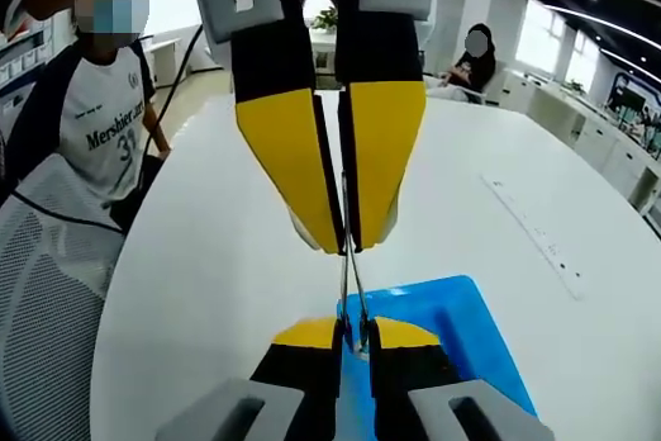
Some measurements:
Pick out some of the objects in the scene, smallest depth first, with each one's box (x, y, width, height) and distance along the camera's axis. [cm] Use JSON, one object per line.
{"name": "green potted plant", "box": [312, 6, 26, 27], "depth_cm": 266.2}
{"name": "white cabinet", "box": [496, 74, 38, 39], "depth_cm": 268.2}

